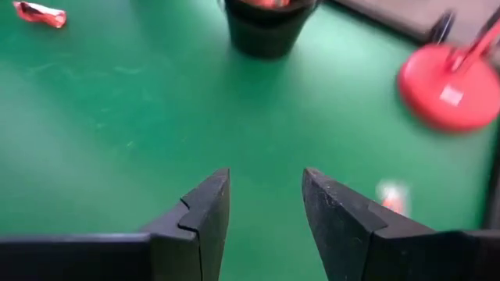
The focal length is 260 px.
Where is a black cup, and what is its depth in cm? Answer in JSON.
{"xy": [264, 28], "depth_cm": 33.1}
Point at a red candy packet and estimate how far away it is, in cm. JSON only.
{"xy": [45, 16], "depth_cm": 39.8}
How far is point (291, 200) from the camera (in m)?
0.32
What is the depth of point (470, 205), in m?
0.33
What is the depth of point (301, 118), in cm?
37.2
